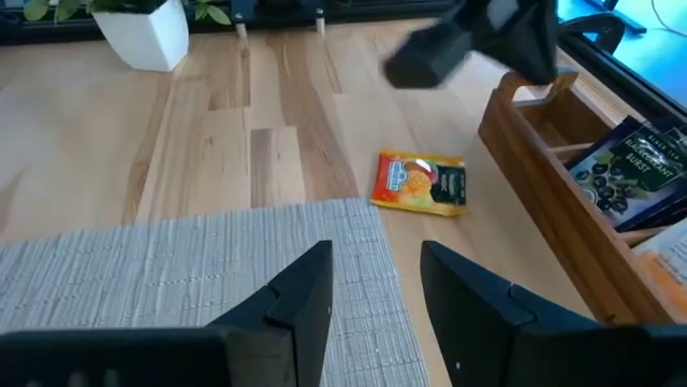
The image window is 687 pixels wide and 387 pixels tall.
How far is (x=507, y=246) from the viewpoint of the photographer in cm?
25.8

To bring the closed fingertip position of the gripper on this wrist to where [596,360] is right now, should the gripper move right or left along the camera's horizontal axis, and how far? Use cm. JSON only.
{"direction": "right", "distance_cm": 1.9}

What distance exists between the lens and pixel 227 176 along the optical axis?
11.74 inches

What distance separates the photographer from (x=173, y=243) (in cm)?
25.2

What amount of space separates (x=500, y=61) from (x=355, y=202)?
151 mm

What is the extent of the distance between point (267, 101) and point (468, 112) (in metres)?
0.213

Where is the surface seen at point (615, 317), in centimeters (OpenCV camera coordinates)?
(16.1, 7.4, 20.8)

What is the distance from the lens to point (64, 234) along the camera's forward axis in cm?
25.6

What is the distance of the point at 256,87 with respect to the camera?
15.24 inches

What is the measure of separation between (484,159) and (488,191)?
40 mm

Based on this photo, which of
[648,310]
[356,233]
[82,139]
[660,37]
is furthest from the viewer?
[660,37]

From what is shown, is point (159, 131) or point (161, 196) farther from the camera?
point (159, 131)

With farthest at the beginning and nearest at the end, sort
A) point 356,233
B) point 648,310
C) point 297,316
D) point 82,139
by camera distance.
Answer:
point 82,139, point 356,233, point 648,310, point 297,316

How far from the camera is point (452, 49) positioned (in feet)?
0.638

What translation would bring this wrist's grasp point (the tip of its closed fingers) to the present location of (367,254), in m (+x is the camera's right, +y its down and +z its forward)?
(0.002, 0.024, 0.142)

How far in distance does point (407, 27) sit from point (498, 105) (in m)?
0.251

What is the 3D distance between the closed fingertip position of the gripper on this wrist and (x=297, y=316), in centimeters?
5.2

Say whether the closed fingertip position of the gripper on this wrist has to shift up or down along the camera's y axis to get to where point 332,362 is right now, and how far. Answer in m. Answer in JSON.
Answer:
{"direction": "down", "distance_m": 0.079}

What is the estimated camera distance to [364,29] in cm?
48.7

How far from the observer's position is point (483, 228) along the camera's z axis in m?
0.268

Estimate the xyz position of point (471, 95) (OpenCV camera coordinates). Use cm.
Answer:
(13.5, -11.1, 38.7)

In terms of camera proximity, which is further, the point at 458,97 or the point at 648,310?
the point at 458,97

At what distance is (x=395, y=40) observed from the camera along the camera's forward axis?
1.535 ft

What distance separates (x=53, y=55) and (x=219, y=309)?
16.78 inches

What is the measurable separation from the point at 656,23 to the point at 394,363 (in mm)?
3427

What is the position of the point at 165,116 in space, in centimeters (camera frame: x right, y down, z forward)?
(-18.8, -8.0, 35.1)

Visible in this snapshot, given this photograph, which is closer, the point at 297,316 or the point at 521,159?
the point at 297,316
